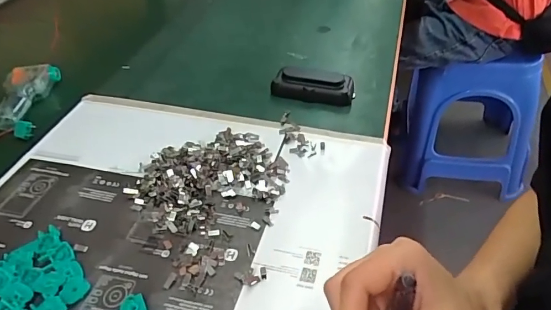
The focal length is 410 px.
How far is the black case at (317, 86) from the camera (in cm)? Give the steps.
Endpoints: (271, 81), (354, 93)
Actual span: about 11.3 cm
Span in pixels = sqrt((354 - 271)^2 + (93 - 81)^2) = 84 px
Depth = focal length * actual span / span in pixels = 410 * 11.3 / 84 = 55.2 cm
